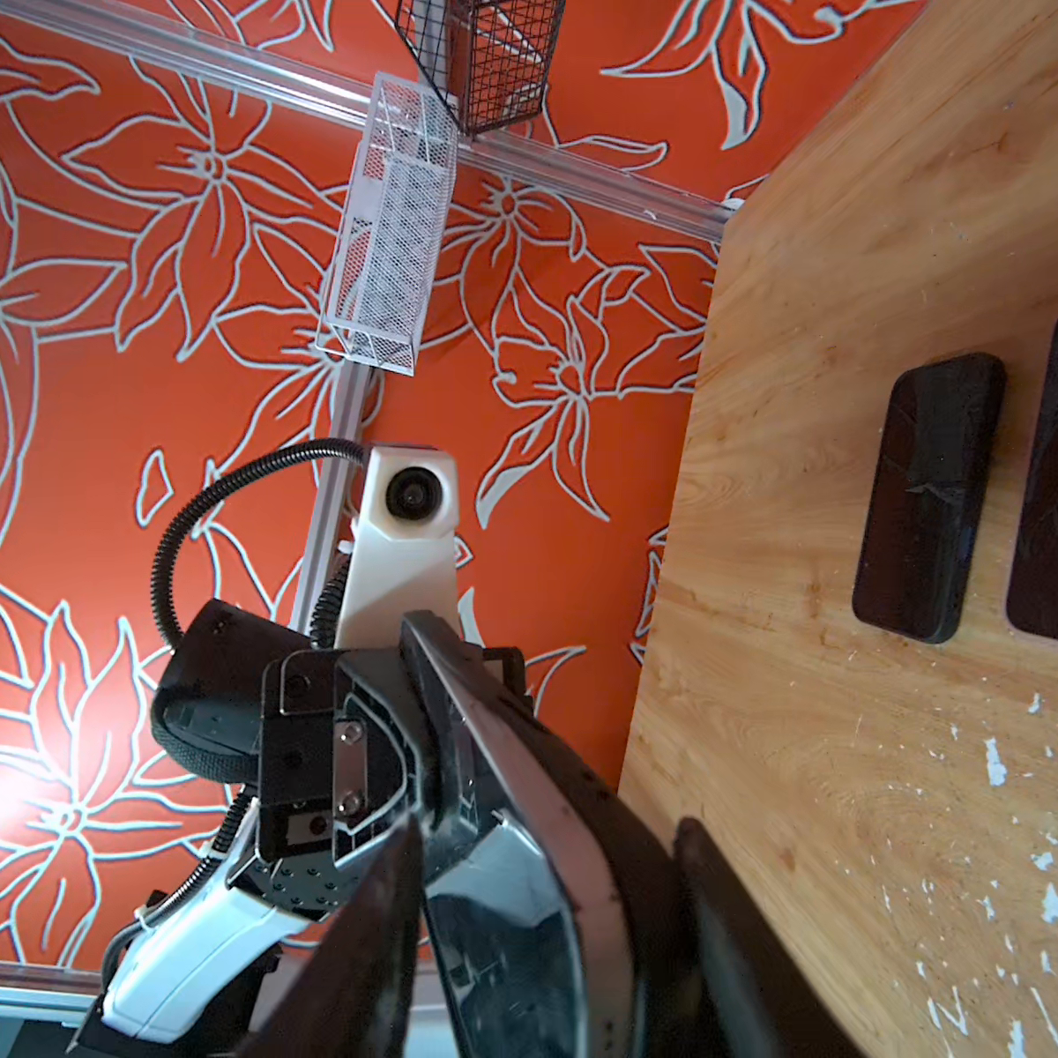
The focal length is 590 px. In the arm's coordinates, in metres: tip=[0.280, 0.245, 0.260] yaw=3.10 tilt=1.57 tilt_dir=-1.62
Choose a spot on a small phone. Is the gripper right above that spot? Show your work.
Small phone: pixel (945, 398)
Going straight down, the gripper lands at: (540, 850)
Gap right in the picture: about 0.052 m
Gap up in the picture: about 0.264 m
Picture right, in the arm's axes = (cos(yaw), sin(yaw)) = (cos(3.10), sin(3.10)) = (-0.999, 0.042)
Picture up, in the arm's axes = (-sin(yaw), cos(yaw)) = (-0.042, -0.999)
Move = gap right * picture right + gap up * picture up = 0.052 * (-0.999, 0.042) + 0.264 * (-0.042, -0.999) = (-0.063, -0.262) m
Goal = tip + move = (0.280, 0.245) + (-0.063, -0.262) = (0.217, -0.017) m
Length of the move = sqrt((-0.063)^2 + (-0.262)^2) = 0.269 m
Lined up (within 0.02 m)? 0.269 >= 0.02, so no
